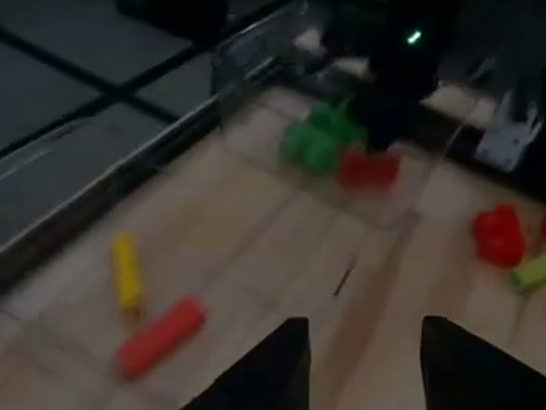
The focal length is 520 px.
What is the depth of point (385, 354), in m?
0.443
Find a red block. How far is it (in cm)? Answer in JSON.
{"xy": [367, 168], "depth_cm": 56.6}
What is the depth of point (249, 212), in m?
0.522
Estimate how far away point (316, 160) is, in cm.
57.0
